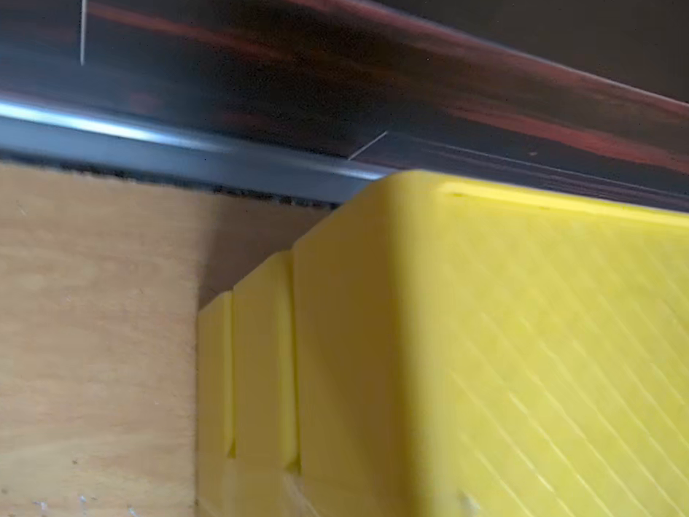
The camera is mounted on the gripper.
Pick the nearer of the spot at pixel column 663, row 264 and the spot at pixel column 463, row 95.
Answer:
the spot at pixel column 663, row 264
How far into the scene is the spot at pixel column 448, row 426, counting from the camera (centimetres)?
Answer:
12.8 cm
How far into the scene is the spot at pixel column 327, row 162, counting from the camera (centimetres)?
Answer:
42.0 cm
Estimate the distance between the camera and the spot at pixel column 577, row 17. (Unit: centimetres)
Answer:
28.0 cm
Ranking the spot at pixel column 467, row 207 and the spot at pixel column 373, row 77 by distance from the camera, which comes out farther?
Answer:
the spot at pixel column 373, row 77
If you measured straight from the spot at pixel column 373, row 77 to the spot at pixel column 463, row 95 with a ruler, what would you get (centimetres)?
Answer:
6.3 cm
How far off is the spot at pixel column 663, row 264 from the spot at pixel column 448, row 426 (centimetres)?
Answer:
10.8 cm
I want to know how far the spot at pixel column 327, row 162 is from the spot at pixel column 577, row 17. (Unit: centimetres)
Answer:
19.3 cm
